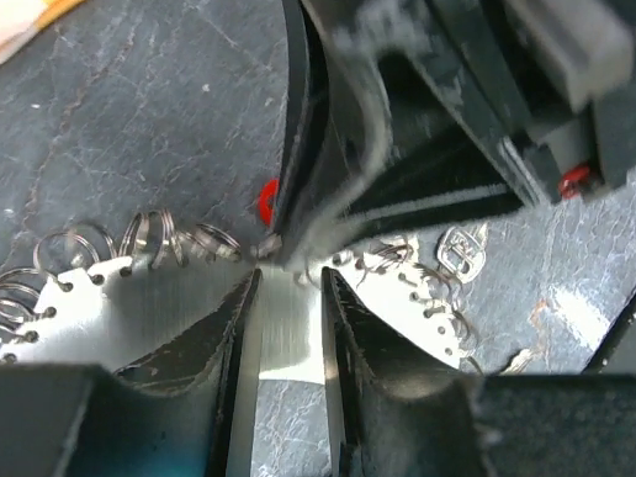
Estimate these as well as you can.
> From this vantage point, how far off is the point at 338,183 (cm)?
11.4 centimetres from the camera.
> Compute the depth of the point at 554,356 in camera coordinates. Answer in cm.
It's about 23.8 centimetres away.
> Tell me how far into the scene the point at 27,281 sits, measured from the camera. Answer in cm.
16.4 centimetres or so.
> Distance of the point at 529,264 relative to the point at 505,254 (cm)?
About 1.4 centimetres apart.
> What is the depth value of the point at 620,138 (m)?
Looks like 0.092 metres.
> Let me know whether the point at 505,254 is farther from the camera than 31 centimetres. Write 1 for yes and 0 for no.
0
